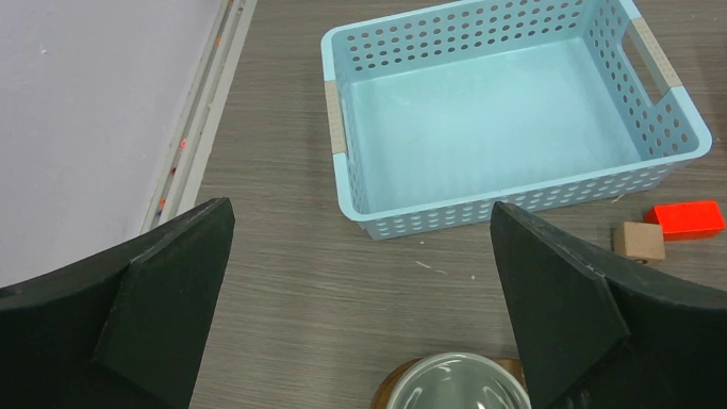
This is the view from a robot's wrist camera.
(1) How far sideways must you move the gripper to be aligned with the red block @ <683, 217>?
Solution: 26.9 cm to the right
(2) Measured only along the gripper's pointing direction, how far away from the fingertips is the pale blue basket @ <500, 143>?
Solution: Around 22.6 cm
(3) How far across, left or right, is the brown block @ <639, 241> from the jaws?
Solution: 22.7 cm to the right
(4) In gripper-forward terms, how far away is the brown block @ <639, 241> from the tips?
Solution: Around 10.5 cm
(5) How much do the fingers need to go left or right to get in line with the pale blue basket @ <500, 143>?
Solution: 13.8 cm to the right
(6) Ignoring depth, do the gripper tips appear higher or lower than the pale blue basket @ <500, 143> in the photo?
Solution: Lower
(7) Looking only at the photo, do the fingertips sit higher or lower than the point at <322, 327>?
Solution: Higher
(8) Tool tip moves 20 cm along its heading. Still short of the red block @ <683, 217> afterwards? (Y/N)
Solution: N
